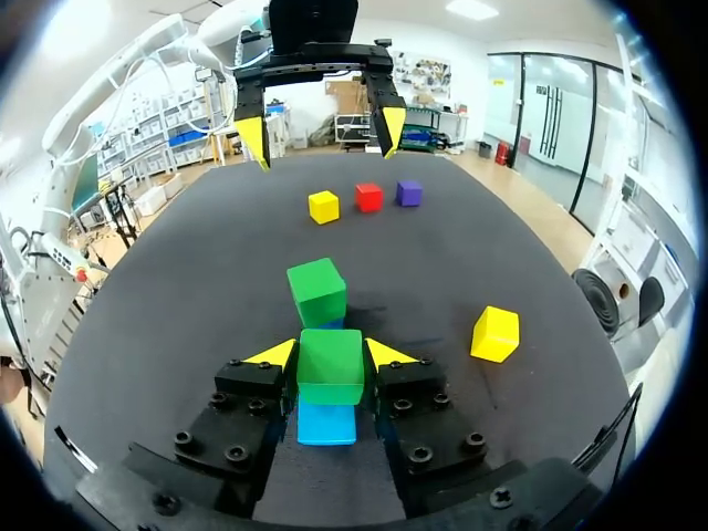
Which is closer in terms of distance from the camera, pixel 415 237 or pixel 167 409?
pixel 167 409

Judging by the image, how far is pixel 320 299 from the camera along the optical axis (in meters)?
0.135

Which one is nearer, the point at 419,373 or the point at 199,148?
the point at 419,373

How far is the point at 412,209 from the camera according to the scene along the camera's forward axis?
331 mm

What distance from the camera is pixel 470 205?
34.6 centimetres

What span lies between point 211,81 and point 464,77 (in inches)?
185.52

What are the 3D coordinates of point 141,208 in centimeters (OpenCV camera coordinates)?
(-243.6, -60.5, 207.2)

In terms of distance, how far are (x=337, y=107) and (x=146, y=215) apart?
10.885 ft

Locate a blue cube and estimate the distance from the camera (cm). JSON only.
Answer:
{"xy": [328, 420], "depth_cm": 10.0}

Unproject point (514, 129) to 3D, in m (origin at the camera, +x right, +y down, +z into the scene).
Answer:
(3.223, -2.335, 2.879)

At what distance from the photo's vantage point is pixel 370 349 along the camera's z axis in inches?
3.72

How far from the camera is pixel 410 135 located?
3.519m

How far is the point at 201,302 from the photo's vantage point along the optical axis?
0.660ft

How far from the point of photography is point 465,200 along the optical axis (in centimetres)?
35.9

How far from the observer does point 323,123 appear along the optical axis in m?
3.588

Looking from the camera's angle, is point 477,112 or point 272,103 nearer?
point 272,103

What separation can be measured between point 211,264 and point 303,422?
210 mm

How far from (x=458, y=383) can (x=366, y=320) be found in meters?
0.091
